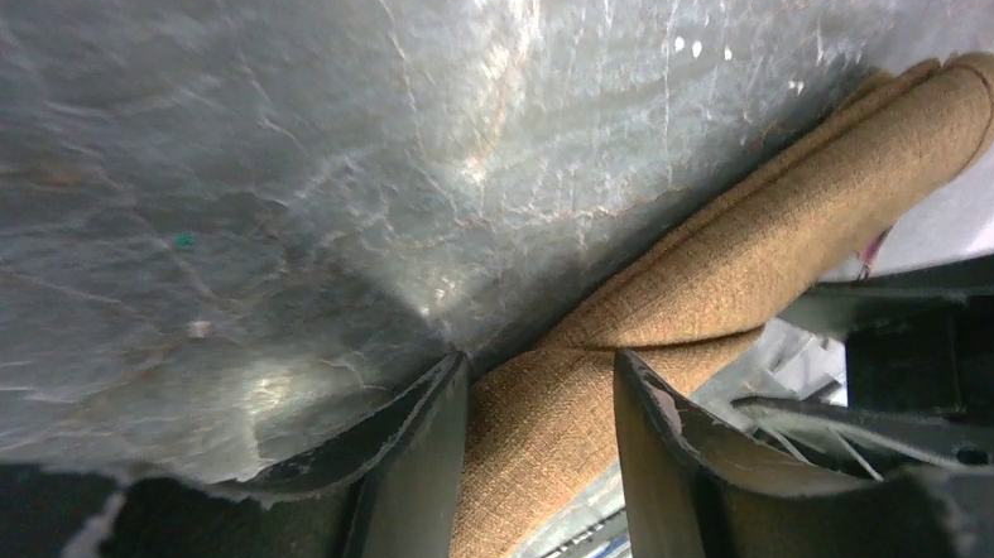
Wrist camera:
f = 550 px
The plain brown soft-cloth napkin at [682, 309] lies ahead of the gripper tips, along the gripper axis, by 1.7 centimeters.
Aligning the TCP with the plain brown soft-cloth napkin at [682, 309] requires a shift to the right.
